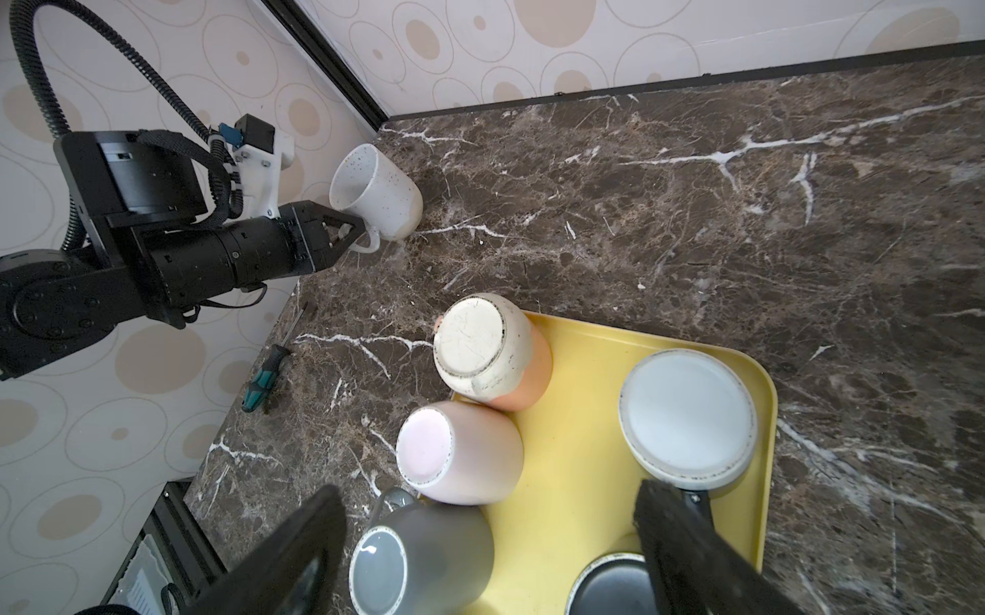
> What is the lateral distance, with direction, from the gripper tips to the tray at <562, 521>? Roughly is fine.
The off-center distance of the tray at <562, 521> from the gripper centerline is 61 millimeters right.
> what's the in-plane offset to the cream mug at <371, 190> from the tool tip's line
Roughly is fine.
To aim the arm at the cream mug at <371, 190>, jog it 137 millimeters left and 17 millimeters up.
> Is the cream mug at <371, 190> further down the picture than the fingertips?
No.
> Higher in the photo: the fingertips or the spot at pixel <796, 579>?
In the photo, the fingertips appear higher than the spot at pixel <796, 579>.
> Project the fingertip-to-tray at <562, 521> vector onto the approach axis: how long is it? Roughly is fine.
Depth-wise, along the approach, the tray at <562, 521> lies in front of the fingers by 119 millimeters.
